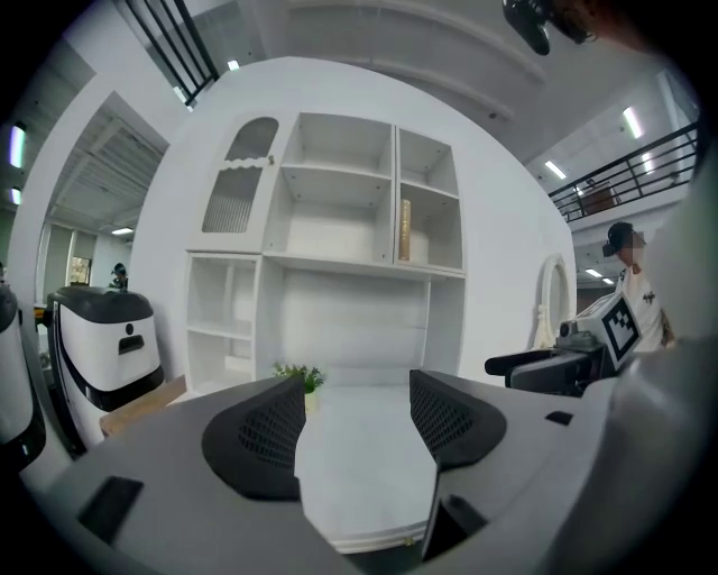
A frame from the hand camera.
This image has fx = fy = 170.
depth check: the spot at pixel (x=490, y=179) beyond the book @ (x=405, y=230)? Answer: Yes
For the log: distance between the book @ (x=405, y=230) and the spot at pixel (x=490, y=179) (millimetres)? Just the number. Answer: 1031
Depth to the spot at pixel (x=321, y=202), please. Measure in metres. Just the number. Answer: 0.741
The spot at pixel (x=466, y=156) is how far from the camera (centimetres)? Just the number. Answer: 88.5
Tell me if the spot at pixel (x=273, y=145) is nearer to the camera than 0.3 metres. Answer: No
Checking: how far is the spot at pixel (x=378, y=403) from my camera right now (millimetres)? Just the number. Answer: 579
